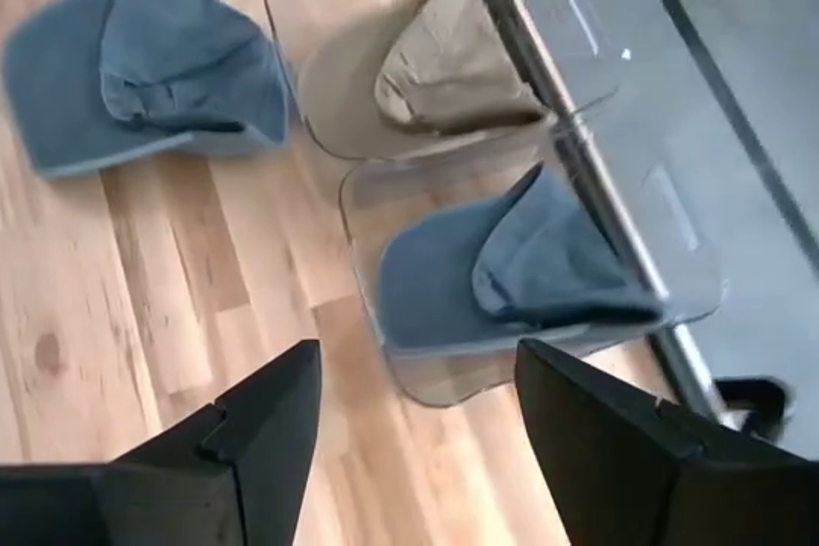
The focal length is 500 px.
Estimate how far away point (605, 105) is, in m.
0.386
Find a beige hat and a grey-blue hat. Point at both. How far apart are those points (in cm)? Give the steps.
Beige hat: at (360, 129), depth ≈ 42.2 cm
Grey-blue hat: at (140, 76), depth ≈ 42.7 cm
Offset in the image plane ≈ 19.8 cm
Depth offset = 42.7 − 42.2 = 0.5 cm
Straight-line distance = √(offset in the image plane² + depth offset²) = √(19.8² + 0.5²) = 19.8 cm
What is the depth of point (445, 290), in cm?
40.4
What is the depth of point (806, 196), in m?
1.637
